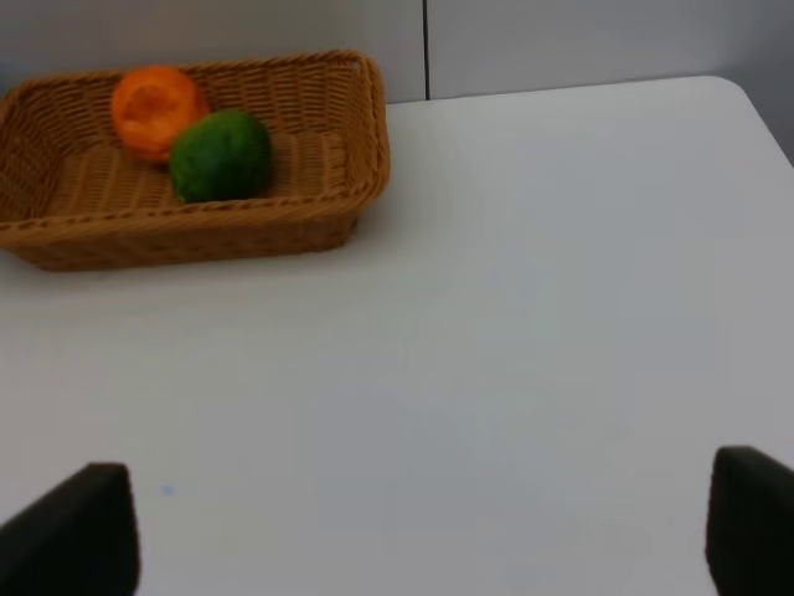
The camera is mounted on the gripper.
* **the light tan basket @ (75, 237) lateral offset from jaws:** 8 inches to the left
* **remaining stroke from the gripper tips to the light tan basket @ (75, 237):** 14 inches
* **TCP lateral offset to the green lime @ (221, 154):** 5 inches to the left
* **fingertip advance needed to reach the green lime @ (221, 154):** 17 inches
